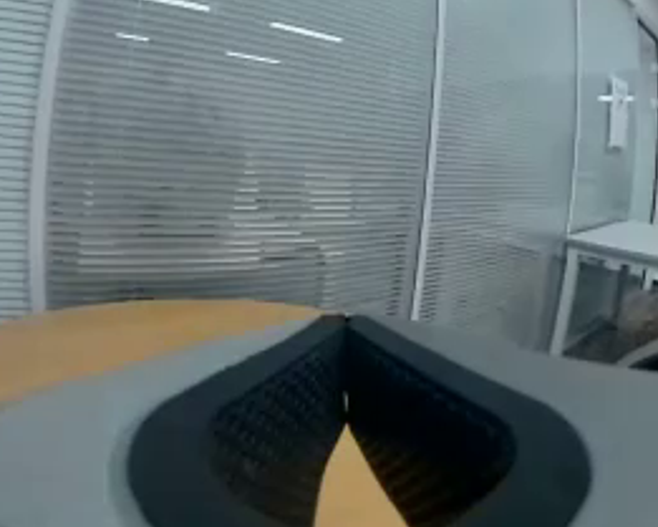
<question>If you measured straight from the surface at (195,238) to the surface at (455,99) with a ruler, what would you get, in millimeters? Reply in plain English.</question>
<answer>The direct distance between the surface at (195,238) and the surface at (455,99) works out to 983 mm.</answer>
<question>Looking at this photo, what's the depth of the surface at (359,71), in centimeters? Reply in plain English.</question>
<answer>Seen from the camera, the surface at (359,71) lies at a depth of 101.0 cm.</answer>
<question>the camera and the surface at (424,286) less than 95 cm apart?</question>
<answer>No.</answer>
